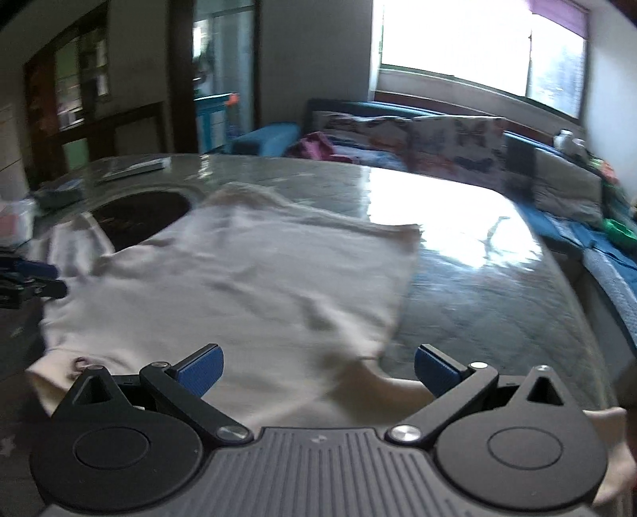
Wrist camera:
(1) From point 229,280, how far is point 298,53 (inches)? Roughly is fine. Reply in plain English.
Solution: approx 79 inches
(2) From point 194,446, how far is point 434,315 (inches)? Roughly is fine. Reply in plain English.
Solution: approx 8 inches
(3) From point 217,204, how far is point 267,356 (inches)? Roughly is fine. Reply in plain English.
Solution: approx 10 inches
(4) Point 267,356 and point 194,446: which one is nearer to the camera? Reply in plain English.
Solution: Point 194,446, it seems.
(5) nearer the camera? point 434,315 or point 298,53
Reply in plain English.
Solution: Pretty sure it's point 434,315.
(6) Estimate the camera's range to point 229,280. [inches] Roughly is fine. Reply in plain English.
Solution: Point 229,280 sits about 10 inches away.
